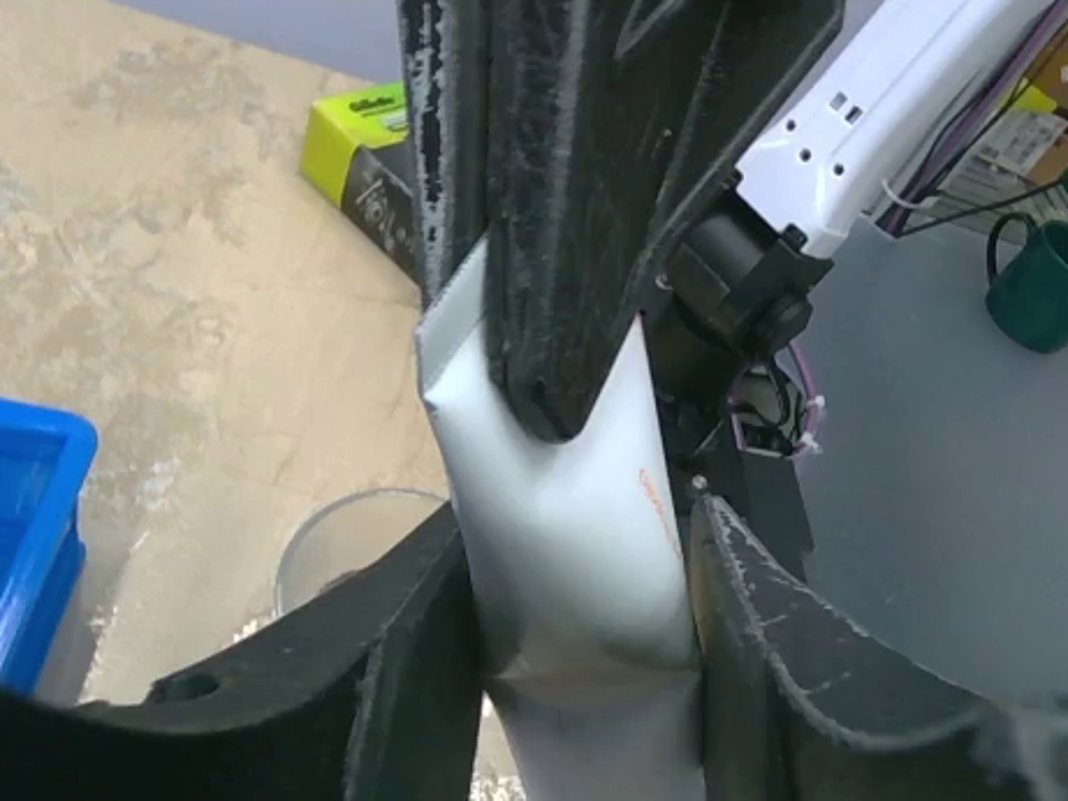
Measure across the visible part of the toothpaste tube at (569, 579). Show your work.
Real size ≈ 2.5 cm
Edges: (476, 596), (681, 560)
Size in the image = √((681 - 476)² + (596 - 560)²) = 208 px
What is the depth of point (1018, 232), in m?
0.929
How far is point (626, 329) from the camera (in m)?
0.098
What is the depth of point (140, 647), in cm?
35.9
